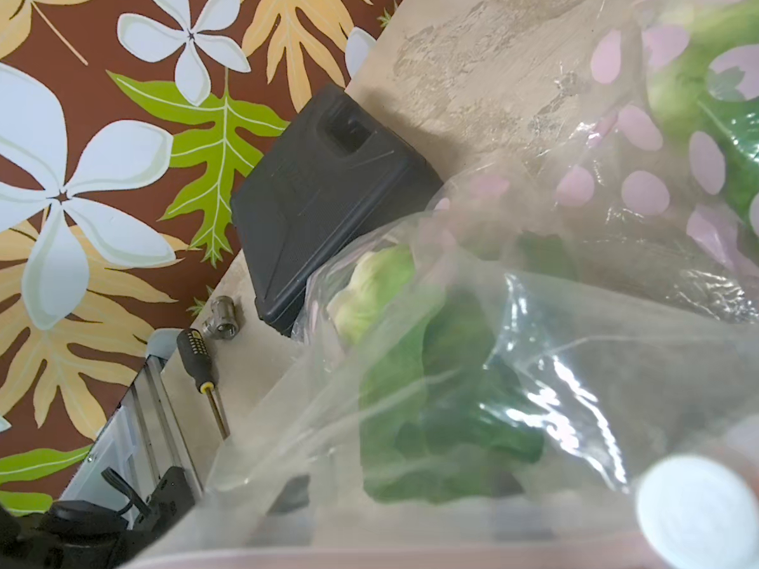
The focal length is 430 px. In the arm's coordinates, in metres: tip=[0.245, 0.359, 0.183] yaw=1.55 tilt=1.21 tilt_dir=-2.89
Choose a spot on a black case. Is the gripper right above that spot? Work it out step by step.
Black case: pixel (342, 176)
Going straight down, the gripper lands at: (607, 563)
Offset right in the image ≈ -0.132 m
Offset up in the image ≈ 0.267 m
Image right, in the arm's axes = (cos(yaw), sin(yaw)) = (cos(1.55), sin(1.55)) = (0.021, 1.000)
Image up, in the arm's axes = (-sin(yaw), cos(yaw)) = (-1.000, 0.021)
Move = offset right × image right + offset up × image up = -0.132 × (0.021, 1.000) + 0.267 × (-1.000, 0.021) = (-0.270, -0.126) m
New position = tip + move = (0.245, 0.359) + (-0.270, -0.126) = (-0.025, 0.233) m
Distance to move = √((-0.270)² + (-0.126)²) = 0.298 m
Lined up (within 0.02 m)? 0.298 ≥ 0.02, so no
